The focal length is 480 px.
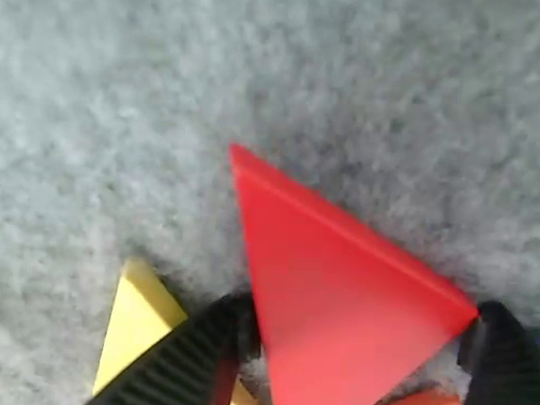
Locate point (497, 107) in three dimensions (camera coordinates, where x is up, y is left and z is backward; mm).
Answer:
(17, -40, -85)

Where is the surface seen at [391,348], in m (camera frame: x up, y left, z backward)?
(-0.033, -0.027, -0.107)

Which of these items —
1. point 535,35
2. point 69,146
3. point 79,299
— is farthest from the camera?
point 79,299

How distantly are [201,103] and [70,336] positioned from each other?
0.252 feet

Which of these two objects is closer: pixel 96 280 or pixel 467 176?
pixel 467 176

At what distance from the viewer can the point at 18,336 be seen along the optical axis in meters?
0.13

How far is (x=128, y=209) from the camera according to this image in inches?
4.13

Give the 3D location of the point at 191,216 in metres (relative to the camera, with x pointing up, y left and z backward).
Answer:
(-0.003, 0.017, -0.104)

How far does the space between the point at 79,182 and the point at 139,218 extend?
0.045 ft

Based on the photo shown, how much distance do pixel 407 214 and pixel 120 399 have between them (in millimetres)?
64

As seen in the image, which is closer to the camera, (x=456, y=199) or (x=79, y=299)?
(x=456, y=199)

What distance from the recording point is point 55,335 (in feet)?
0.42

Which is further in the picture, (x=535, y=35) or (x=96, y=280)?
(x=96, y=280)

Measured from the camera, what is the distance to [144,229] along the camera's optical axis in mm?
107

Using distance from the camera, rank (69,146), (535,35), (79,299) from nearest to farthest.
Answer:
(535,35)
(69,146)
(79,299)

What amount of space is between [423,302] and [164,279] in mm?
59

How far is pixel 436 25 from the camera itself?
0.08 m

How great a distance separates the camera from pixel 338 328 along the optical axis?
0.340ft

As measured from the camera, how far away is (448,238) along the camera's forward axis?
10.0 cm

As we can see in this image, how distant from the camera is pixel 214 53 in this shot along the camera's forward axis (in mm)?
86

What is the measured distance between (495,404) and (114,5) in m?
0.10

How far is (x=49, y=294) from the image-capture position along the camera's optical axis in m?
0.12
